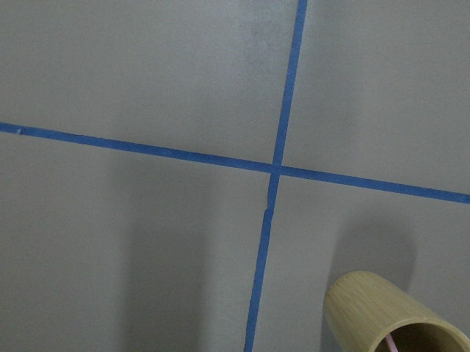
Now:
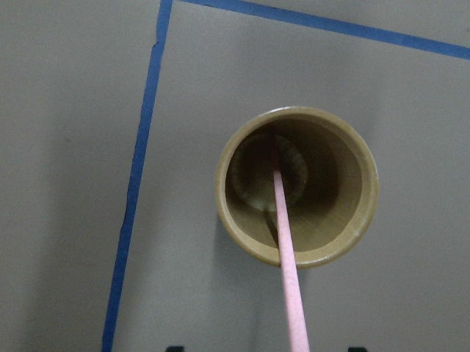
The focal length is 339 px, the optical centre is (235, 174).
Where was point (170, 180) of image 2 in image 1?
[281, 318]
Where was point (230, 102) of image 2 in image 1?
[328, 253]
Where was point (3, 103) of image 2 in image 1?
[150, 259]
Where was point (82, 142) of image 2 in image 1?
[211, 288]
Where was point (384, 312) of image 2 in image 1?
out of view
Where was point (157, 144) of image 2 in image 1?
[270, 289]
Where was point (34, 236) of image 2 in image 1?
out of view
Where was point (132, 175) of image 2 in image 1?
[250, 314]
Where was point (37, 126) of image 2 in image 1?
[175, 277]
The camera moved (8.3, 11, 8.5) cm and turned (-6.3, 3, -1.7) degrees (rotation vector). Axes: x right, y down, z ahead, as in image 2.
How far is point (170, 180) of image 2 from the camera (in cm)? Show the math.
Same point in image 1: (281, 318)
Lens distortion: small
Corrected for the turn = (281, 318) rotated by (6.3, -3, 1.7) degrees = (258, 276)
Disparity in y = 276 - 180 = 96 px
Pixels from centre = 276 - 174 = 102 px
Depth = (focal length · move down - pixels from centre · move ahead) / disparity = (339 · 11 - 102 · 8.5) / 96 = (3729 - 867) / 96 = 2862 / 96 = 29.8 cm
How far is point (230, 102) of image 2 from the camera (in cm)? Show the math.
Same point in image 1: (328, 253)
Lens distortion: small
Corrected for the turn = (328, 253) rotated by (6.3, -3, 1.7) degrees = (306, 216)
Disparity in y = 216 - 102 = 114 px
Pixels from centre = 216 - 174 = 42 px
Depth = (focal length · move down - pixels from centre · move ahead) / disparity = (339 · 11 - 42 · 8.5) / 114 = (3729 - 357) / 114 = 3372 / 114 = 29.6 cm
